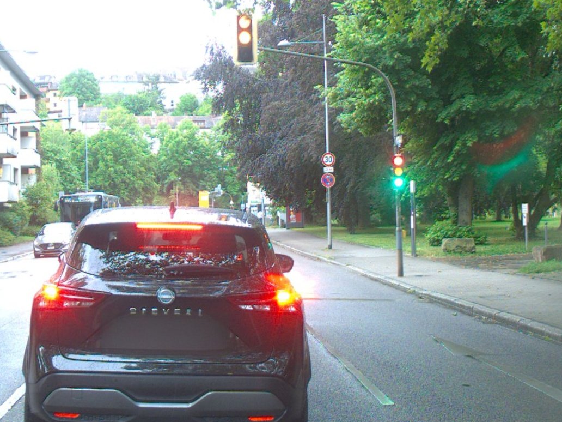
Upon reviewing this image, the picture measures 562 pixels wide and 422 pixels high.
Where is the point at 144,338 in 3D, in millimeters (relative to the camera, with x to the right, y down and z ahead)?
(-794, 708, 5055)

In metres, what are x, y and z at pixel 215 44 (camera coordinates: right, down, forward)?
(-4.64, -11.28, 62.58)

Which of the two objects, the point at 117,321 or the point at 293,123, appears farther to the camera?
the point at 293,123

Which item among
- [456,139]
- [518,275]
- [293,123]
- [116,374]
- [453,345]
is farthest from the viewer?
[293,123]

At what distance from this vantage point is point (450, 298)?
57.5ft

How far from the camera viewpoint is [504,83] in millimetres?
33258

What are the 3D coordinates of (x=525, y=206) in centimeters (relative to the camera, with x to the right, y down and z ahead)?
(1037, -19, 3843)

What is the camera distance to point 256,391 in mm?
5055

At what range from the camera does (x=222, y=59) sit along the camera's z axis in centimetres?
6326

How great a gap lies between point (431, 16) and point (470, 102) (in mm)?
15227

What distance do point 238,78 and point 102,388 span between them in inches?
2317

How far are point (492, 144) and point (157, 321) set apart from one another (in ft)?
100

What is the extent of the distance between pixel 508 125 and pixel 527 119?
278cm

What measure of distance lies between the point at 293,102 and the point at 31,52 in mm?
16710

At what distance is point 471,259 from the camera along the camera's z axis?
2858 cm

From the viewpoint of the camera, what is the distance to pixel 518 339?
12.1 m

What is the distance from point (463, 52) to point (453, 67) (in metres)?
0.84

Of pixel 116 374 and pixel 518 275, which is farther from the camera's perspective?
pixel 518 275

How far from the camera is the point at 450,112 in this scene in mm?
33521

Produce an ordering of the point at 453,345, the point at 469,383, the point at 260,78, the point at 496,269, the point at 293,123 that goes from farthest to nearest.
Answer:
the point at 260,78 → the point at 293,123 → the point at 496,269 → the point at 453,345 → the point at 469,383

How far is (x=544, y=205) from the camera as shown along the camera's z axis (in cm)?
3760

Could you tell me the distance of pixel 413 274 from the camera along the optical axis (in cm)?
2358

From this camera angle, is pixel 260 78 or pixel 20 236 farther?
pixel 260 78
